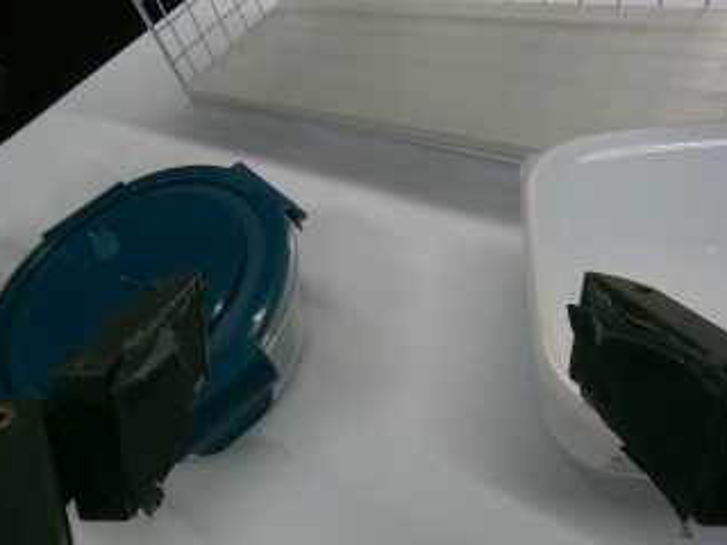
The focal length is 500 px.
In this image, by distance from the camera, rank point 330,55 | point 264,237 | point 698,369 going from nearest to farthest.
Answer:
point 698,369 < point 264,237 < point 330,55

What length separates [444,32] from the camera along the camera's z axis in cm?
37.4

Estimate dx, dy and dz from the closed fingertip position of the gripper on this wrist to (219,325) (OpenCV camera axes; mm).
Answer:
(-61, 14, 77)

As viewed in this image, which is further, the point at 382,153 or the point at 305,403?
the point at 382,153

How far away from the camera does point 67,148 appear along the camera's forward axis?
431 millimetres

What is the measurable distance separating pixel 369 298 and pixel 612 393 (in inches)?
7.23

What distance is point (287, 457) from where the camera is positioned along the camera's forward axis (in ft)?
0.73

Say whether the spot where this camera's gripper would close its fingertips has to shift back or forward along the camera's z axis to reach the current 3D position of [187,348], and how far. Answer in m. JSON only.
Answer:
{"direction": "back", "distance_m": 0.029}

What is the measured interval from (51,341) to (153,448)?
0.547 ft

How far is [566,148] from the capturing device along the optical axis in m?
0.20

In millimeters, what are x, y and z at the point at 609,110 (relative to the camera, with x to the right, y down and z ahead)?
(141, -93, 287)

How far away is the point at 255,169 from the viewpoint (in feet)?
1.16

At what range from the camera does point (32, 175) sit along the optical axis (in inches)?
16.40

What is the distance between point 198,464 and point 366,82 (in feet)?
0.91

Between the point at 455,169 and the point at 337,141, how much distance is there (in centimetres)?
9.2

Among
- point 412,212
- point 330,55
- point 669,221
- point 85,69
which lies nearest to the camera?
point 669,221

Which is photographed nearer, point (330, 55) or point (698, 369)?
point (698, 369)

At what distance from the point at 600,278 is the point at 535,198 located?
107 millimetres

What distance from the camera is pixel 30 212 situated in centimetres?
38.6

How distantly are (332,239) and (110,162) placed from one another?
0.760 feet

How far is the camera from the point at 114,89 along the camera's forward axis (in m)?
0.48

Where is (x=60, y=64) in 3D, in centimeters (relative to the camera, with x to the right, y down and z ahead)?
(-36.4, -25.0, 57.6)

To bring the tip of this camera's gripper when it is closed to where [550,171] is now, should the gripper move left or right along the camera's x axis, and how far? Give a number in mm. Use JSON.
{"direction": "right", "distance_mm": 70}

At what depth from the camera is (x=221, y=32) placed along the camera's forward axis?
19.53 inches

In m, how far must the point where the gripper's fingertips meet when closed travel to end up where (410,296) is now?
0.15

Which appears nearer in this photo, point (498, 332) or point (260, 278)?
point (260, 278)

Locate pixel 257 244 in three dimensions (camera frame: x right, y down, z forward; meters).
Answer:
(-0.046, -0.012, 0.212)
